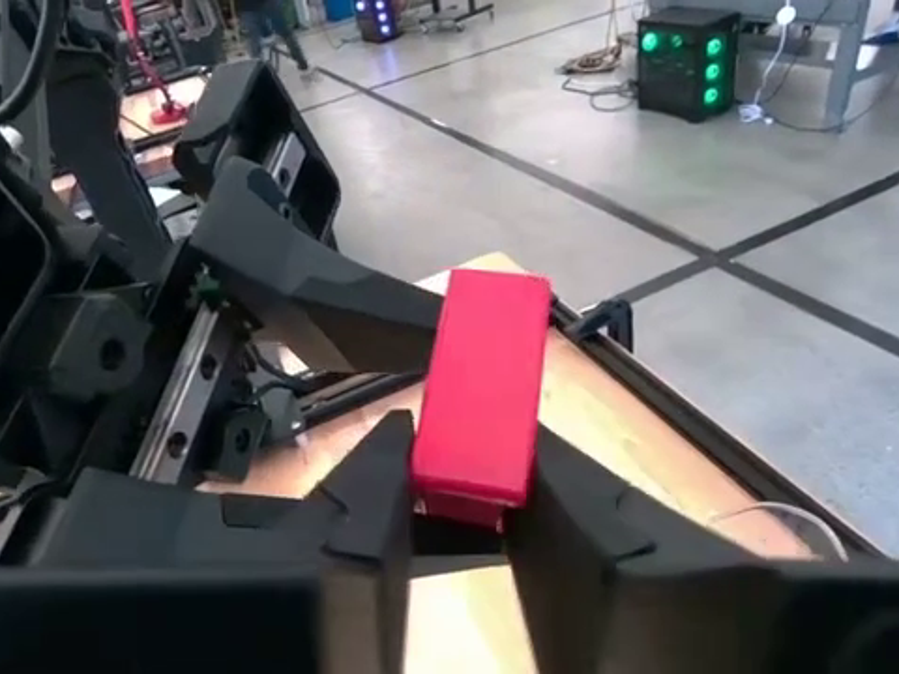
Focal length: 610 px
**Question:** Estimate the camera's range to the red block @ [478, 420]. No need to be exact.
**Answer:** ~0.09 m

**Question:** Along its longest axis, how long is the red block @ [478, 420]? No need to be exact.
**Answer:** ~0.04 m

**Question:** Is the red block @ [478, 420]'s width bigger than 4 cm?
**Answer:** no

